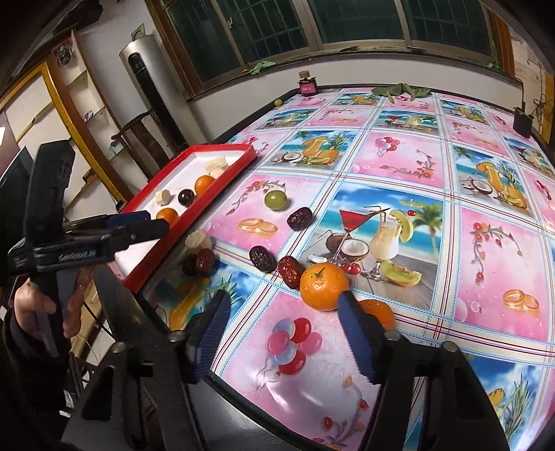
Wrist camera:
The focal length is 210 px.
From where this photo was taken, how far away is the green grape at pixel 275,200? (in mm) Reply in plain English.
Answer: Measured from the camera, the green grape at pixel 275,200 is 239 mm away.
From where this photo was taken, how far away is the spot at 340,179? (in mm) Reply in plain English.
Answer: Measured from the camera, the spot at 340,179 is 254 mm away.
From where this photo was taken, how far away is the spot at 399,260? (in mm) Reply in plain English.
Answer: Measured from the camera, the spot at 399,260 is 163 mm away.
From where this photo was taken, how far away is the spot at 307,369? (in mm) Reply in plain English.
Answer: Measured from the camera, the spot at 307,369 is 130 mm away.
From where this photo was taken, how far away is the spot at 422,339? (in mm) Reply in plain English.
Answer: Measured from the camera, the spot at 422,339 is 117 mm away.
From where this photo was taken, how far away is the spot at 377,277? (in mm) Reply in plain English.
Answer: Measured from the camera, the spot at 377,277 is 161 mm away.
